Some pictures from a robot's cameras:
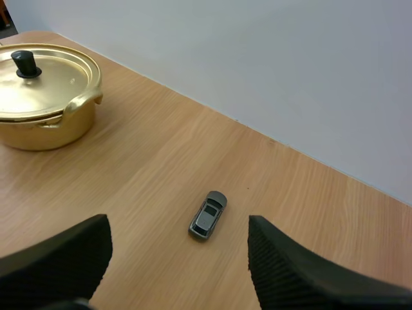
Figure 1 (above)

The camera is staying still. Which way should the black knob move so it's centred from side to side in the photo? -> right
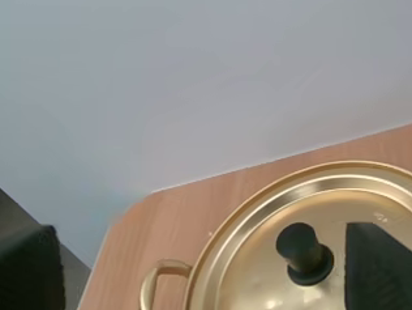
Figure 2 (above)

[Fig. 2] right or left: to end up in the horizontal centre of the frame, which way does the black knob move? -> left
